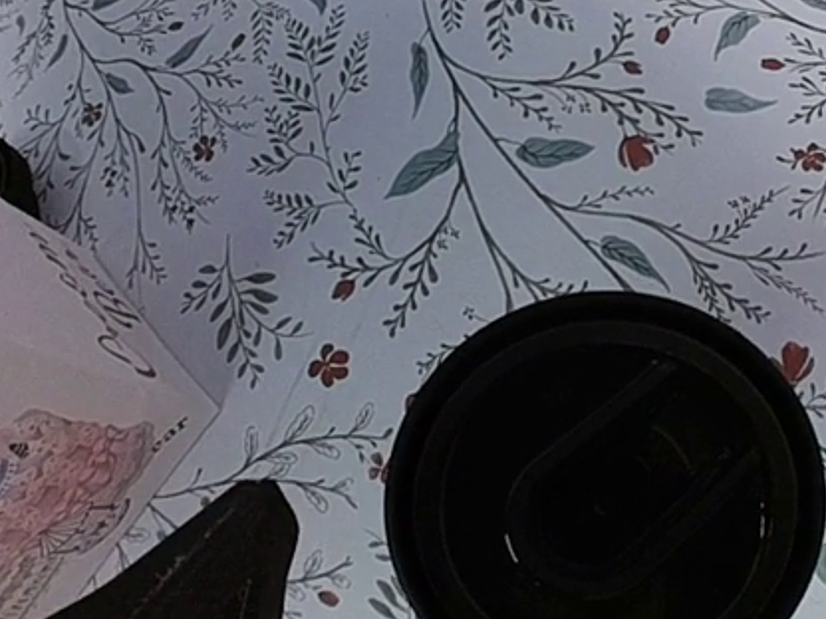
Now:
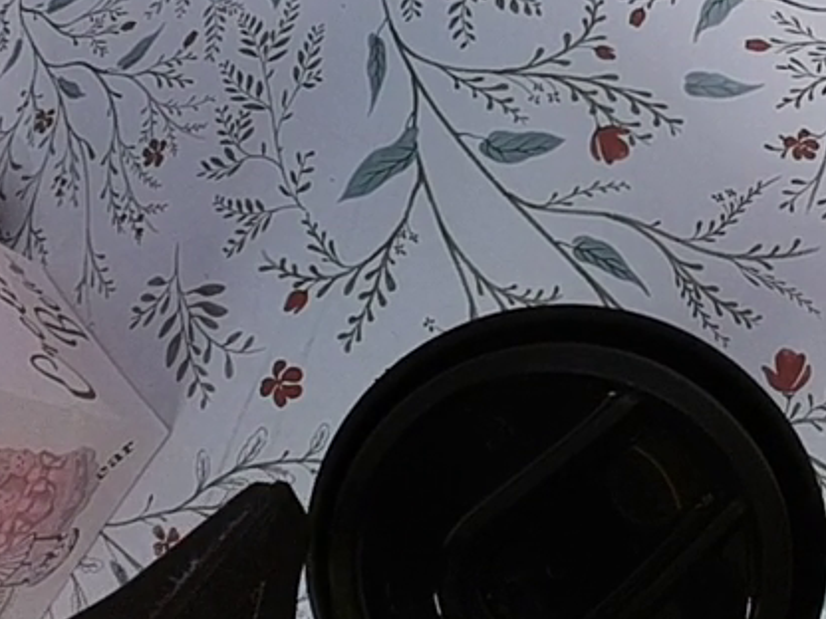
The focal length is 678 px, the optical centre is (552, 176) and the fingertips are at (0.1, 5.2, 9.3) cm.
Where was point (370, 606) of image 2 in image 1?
[443, 538]
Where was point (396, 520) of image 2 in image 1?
[467, 466]
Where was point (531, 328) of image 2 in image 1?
[584, 309]
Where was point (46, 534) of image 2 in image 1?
[101, 503]
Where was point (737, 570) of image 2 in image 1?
[750, 509]
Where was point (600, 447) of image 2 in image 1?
[642, 405]
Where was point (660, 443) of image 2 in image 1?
[689, 402]
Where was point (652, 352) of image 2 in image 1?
[687, 330]
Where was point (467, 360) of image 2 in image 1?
[535, 333]
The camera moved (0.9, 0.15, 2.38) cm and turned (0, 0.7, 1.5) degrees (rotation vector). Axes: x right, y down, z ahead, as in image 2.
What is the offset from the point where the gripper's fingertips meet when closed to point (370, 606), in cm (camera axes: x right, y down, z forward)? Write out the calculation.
In image 1: (443, 538)
Lens distortion: too large to triangulate
Depth ≈ 8.6 cm
Right of the camera ≈ -2.8 cm
Down from the camera ≈ 6.5 cm
Offset = (right, down, depth) - fingertips = (-2.8, 6.5, 8.6) - (0.1, 5.2, 9.3) = (-2.9, 1.3, -0.7) cm
Between the fingers? maybe
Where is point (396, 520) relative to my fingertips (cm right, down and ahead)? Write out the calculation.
In image 1: (467, 466)
Lens distortion: too large to triangulate
Depth ≈ 9.3 cm
Right of the camera ≈ -2.4 cm
Down from the camera ≈ 5.3 cm
Offset = (right, down, depth) - fingertips = (-2.4, 5.3, 9.3) - (0.1, 5.2, 9.3) = (-2.5, 0.1, 0.0) cm
Between the fingers? maybe
